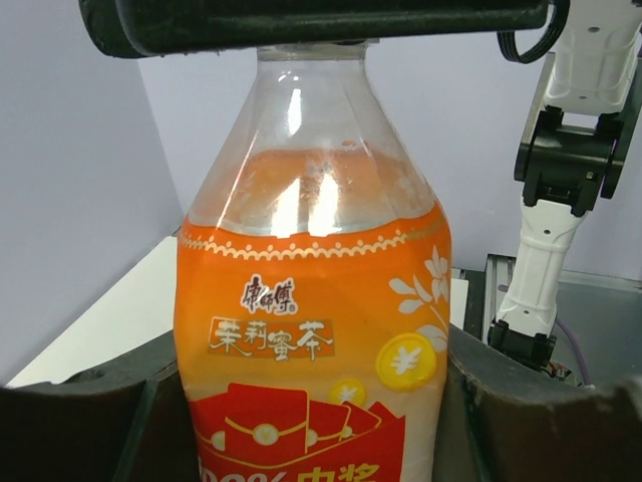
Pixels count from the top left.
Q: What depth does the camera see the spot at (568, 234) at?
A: 433mm.
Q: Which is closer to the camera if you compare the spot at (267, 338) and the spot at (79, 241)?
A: The spot at (267, 338).
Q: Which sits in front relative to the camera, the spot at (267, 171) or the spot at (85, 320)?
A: The spot at (267, 171).
